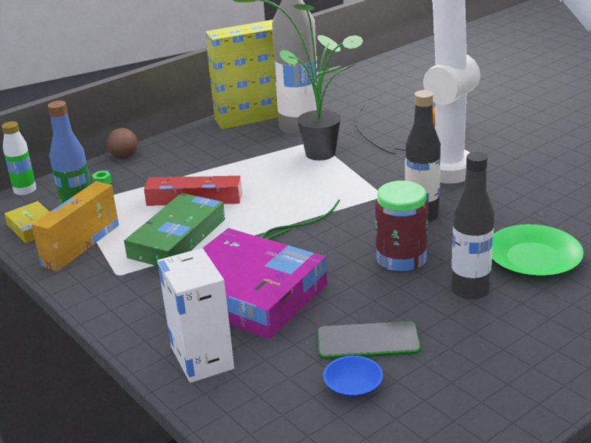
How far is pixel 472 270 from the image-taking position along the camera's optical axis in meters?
1.389

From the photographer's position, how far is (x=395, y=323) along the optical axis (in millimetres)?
1361

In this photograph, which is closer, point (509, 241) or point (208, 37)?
point (509, 241)

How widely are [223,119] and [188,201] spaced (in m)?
0.389

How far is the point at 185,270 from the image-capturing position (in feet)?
4.102

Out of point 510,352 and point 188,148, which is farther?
point 188,148

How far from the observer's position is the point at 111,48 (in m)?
4.932

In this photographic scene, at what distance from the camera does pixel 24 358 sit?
2.099 metres

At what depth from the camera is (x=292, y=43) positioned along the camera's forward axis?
1.856 meters

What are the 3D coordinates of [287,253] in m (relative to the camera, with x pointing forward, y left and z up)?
(1.459, 0.013, -0.051)

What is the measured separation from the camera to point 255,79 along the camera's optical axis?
1.974 m

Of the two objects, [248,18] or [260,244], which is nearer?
[260,244]

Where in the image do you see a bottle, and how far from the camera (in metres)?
[18, 159], 1.756 metres

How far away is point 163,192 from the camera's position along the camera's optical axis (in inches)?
67.24

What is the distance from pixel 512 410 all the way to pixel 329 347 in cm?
27.1

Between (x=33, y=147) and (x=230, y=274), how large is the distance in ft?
2.327

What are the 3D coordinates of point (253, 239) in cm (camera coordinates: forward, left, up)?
(150.1, 6.9, -3.0)

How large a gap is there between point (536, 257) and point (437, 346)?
285 mm
